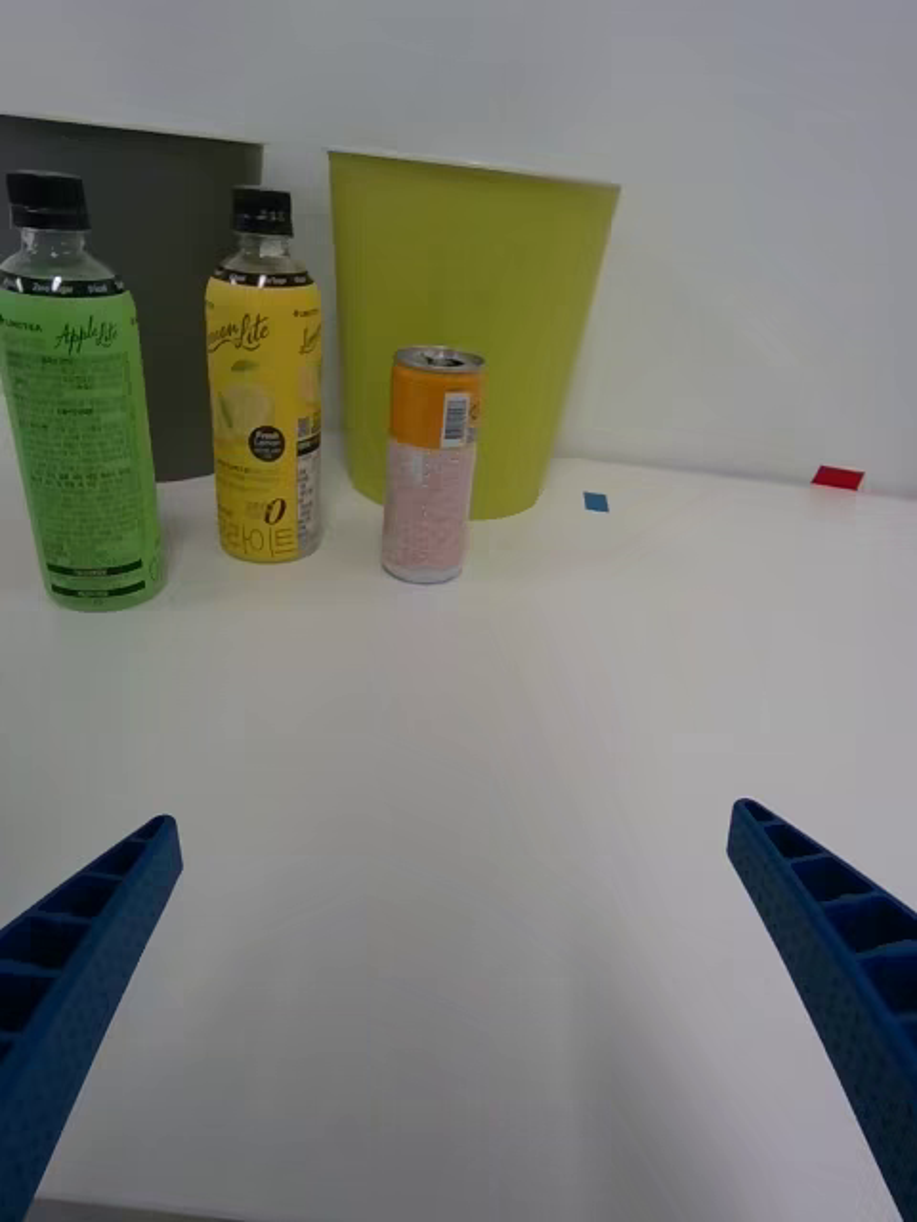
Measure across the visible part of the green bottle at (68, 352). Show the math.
Actual span ≈ 20.7 cm
Edge pixels: (48, 172), (99, 610)
Span in the image = √((99 − 48)² + (610 − 172)²) = 441 px
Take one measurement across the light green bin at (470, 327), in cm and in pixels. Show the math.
Actual span ≈ 17.2 cm
Edge pixels: (337, 324), (578, 356)
Span in the image = √((578 − 337)² + (356 − 324)²) = 243 px
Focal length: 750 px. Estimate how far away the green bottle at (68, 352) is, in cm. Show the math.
Distance = focal length × actual span / span in the image = 750 × 20.7 / 441 = 35.2 cm
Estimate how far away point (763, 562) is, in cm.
54.8
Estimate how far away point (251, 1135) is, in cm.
20.2
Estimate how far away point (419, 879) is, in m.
0.281
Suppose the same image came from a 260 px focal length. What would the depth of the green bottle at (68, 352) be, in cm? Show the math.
Distance = focal length × actual span / span in the image = 260 × 20.7 / 441 = 12.2 cm
